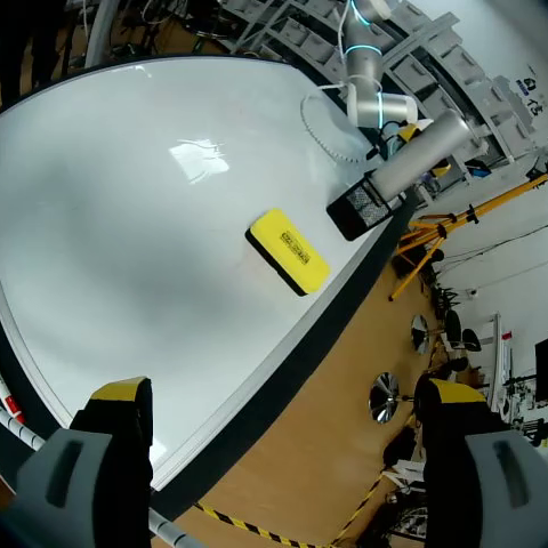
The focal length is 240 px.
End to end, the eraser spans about 113 mm.
